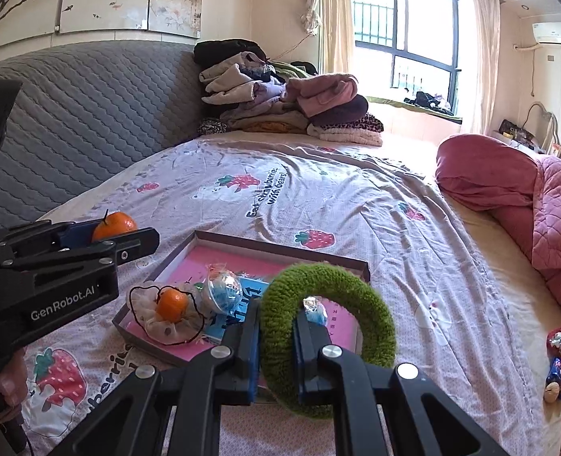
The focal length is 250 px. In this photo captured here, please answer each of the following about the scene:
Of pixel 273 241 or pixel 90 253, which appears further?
pixel 273 241

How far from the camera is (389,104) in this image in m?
2.293

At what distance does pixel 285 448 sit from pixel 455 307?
1.045 feet

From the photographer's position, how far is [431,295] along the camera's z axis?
1.090ft

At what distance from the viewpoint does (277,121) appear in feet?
3.936

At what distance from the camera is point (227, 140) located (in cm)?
101.2

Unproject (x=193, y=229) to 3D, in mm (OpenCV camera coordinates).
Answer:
(-169, 2, 460)

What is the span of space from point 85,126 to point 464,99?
344.7 cm

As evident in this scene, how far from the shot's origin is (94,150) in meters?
0.670

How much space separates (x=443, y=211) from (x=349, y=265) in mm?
348

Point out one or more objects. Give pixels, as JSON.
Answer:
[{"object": "green knitted ring", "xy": [328, 338]}]

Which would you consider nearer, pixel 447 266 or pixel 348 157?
pixel 447 266

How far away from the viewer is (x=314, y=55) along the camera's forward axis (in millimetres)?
2178

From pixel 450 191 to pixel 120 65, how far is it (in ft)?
4.343

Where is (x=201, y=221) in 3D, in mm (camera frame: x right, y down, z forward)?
(-163, -14, 494)

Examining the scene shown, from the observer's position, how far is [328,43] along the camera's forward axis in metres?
1.958

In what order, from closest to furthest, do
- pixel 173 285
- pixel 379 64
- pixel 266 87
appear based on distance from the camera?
pixel 173 285 < pixel 266 87 < pixel 379 64

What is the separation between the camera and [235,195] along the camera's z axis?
584 millimetres
